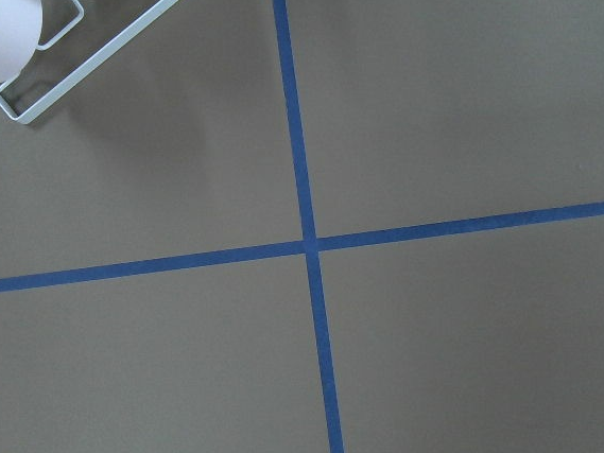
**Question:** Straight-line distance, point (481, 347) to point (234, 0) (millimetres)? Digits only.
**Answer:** 321

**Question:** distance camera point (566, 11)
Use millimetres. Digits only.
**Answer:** 375

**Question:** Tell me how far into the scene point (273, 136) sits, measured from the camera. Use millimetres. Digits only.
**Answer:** 373

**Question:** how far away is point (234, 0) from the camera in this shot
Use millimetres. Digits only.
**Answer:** 375

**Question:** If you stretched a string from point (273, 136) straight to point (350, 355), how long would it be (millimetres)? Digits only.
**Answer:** 175

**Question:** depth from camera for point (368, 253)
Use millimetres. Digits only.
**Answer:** 371

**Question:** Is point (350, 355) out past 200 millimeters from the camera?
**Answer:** yes

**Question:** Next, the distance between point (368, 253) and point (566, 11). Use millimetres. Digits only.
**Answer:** 236

